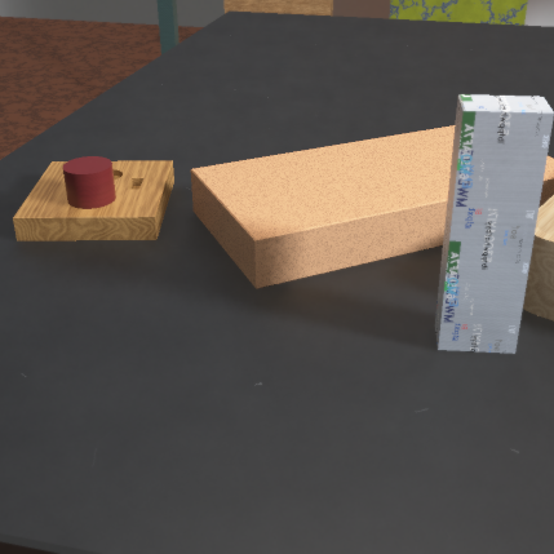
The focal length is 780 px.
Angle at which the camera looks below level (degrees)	30°
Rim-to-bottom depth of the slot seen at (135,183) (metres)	0.006m
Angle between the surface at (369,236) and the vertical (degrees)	0°
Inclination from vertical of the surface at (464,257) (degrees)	0°
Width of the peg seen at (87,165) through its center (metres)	0.032m
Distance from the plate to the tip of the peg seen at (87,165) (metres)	0.024m
